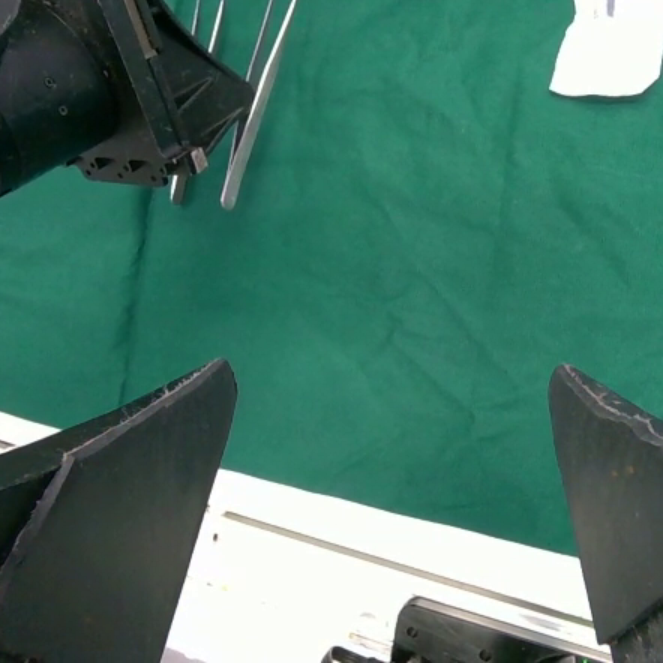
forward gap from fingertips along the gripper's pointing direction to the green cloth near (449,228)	15.7 cm
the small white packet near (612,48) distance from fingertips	23.5 cm
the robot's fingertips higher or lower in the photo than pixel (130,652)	Higher
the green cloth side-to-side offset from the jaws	Right by 2.4 cm
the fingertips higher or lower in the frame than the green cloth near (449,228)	Lower
